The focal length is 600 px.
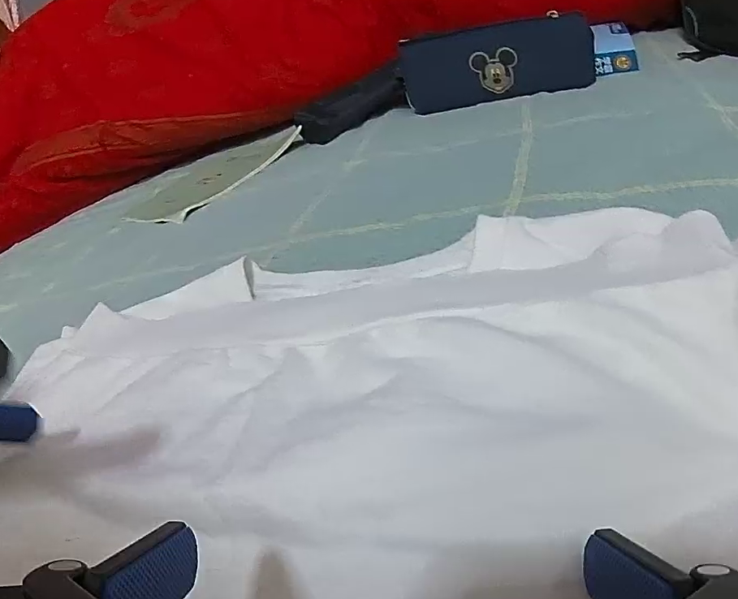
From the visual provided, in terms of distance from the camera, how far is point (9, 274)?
70.1 centimetres

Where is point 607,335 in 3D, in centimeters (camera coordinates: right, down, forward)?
(8.0, 1.1, 19.3)

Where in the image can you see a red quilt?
(266, 45)

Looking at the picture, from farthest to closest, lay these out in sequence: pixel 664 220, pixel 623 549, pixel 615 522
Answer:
pixel 664 220
pixel 615 522
pixel 623 549

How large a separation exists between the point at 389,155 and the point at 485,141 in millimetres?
90

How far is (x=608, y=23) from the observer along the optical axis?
27.09 inches

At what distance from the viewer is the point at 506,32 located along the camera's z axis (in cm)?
55.9

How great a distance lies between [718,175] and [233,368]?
0.960 ft

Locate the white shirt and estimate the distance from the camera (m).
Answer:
[429,418], 0.191 m

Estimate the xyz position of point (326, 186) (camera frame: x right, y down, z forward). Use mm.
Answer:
(-35, -94, 498)

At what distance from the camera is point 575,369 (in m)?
0.187

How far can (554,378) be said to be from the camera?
18.7 cm

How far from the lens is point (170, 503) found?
0.728 feet

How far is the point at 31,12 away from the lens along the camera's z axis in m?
1.676

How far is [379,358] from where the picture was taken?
23.7 centimetres

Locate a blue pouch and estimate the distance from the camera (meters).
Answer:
(498, 65), 0.574 meters

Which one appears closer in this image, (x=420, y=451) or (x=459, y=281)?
(x=420, y=451)

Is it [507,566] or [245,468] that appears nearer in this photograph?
[507,566]

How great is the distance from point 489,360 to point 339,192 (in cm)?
29.2

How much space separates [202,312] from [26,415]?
12.4 cm
